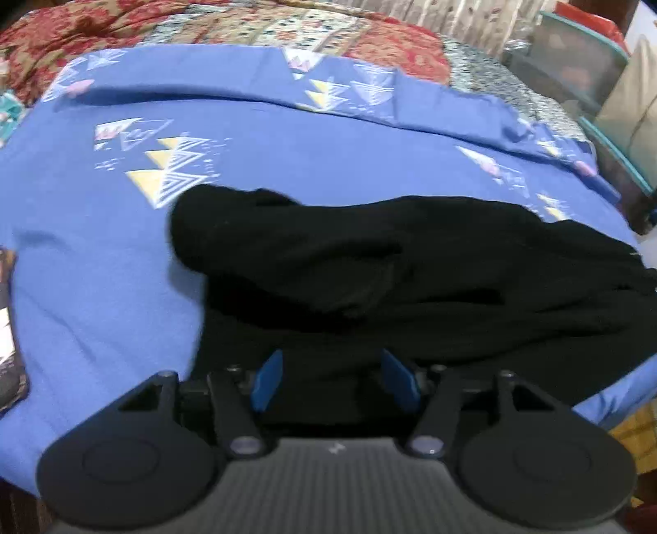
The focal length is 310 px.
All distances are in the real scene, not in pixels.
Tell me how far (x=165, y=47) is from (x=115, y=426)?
0.68 m

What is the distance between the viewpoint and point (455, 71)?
59.4cm

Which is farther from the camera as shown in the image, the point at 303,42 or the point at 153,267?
the point at 303,42

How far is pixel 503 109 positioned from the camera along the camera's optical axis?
0.54 m

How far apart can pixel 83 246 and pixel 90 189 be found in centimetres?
8.8

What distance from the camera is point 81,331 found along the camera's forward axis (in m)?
0.16

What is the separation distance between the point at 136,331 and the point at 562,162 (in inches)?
34.39

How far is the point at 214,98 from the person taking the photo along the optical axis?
1.334ft

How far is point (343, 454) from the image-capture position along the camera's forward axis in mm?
56

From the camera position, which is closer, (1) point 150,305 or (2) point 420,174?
(1) point 150,305

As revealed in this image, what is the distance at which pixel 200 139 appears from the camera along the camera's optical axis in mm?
326

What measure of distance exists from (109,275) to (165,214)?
0.08 meters

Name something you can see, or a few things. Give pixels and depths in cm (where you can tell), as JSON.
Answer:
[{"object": "phone", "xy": [8, 328]}, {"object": "blue patterned bedsheet", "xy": [102, 246], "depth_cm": 20.7}]

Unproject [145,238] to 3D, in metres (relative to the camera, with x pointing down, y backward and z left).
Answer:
(-0.036, -0.225, 0.165)

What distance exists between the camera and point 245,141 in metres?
0.34

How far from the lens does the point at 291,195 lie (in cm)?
30.0

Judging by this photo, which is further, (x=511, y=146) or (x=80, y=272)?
(x=511, y=146)

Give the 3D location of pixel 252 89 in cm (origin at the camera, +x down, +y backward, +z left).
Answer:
(-31.4, -41.8, 13.9)
